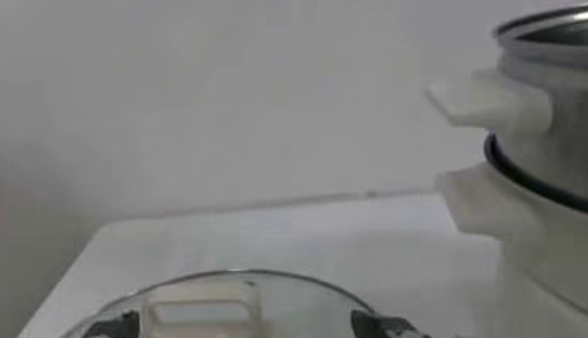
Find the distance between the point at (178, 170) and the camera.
67.0 cm.

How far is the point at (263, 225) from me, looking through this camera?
63.1 cm.

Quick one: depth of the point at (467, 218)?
30.1 cm.

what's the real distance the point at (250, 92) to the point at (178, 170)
13.7 cm.

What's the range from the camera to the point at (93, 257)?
57.8 cm.

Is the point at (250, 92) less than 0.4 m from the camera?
No.

